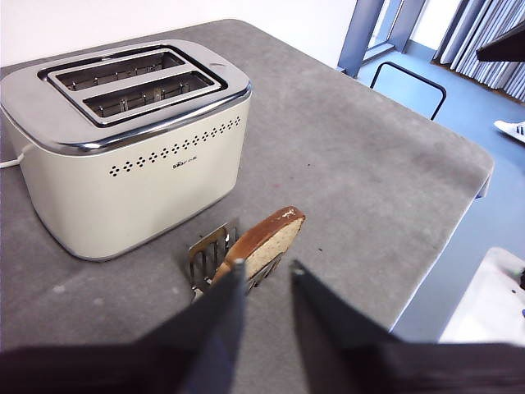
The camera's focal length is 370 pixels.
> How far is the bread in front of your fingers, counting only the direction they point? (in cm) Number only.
18.8
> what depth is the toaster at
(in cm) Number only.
34.9
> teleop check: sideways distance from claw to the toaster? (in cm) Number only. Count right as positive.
-13.6
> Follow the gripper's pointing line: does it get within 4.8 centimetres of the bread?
no
